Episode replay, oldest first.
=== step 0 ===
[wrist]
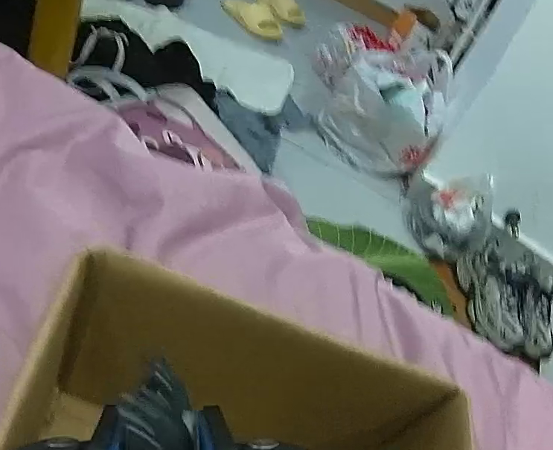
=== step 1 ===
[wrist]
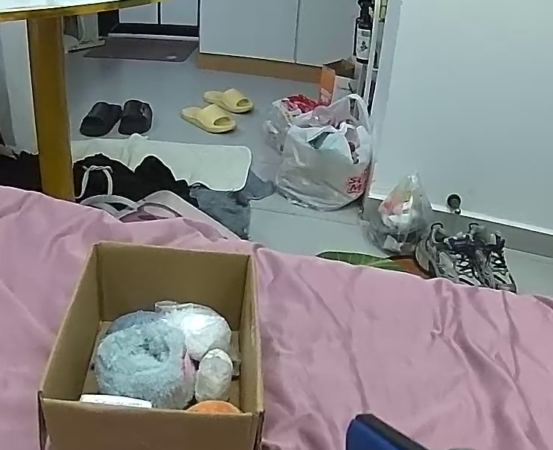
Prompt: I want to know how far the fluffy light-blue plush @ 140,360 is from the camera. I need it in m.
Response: 0.4 m

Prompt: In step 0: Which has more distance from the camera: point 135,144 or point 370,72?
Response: Point 370,72

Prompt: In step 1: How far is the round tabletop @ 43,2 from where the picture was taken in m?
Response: 0.7 m

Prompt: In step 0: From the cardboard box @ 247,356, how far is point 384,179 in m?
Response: 1.2 m

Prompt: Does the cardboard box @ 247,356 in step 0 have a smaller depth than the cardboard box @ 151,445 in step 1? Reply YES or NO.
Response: YES

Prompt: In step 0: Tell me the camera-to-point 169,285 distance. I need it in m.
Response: 0.2 m

